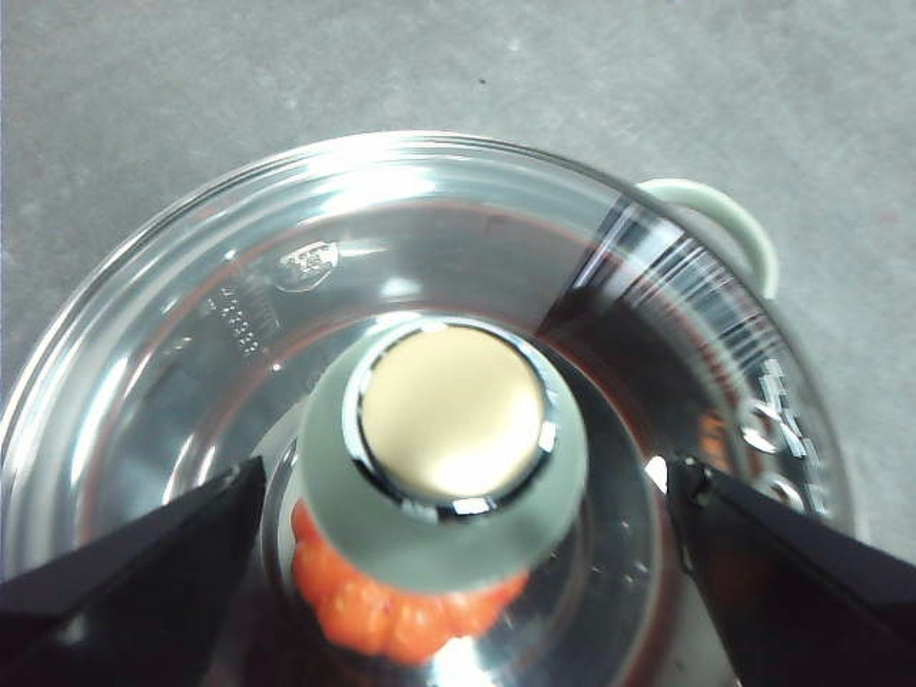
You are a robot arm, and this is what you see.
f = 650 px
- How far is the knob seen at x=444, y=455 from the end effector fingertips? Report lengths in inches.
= 0.3
